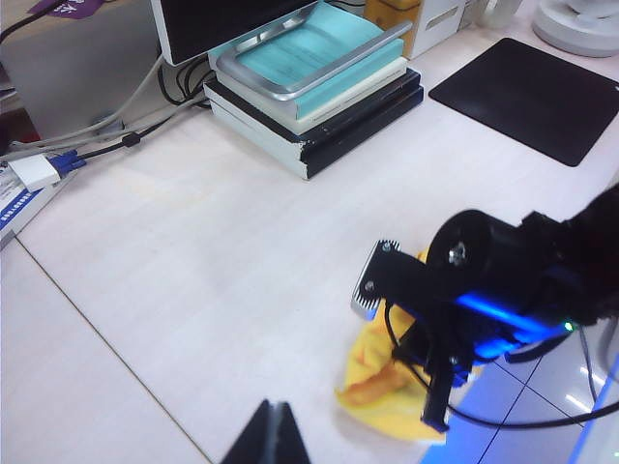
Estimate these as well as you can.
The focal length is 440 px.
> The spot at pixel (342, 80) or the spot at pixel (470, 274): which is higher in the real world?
The spot at pixel (470, 274).
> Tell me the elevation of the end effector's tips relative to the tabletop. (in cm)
33.1cm.
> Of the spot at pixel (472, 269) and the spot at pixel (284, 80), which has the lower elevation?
The spot at pixel (284, 80).
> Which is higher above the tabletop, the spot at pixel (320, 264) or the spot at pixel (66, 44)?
The spot at pixel (66, 44).
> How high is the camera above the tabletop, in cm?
42.9cm.
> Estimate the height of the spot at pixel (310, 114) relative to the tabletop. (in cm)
7.0cm.
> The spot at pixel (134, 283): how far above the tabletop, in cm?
0.0cm.
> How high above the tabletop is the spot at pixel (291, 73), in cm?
10.0cm.
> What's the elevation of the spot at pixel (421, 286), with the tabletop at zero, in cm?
14.4cm.
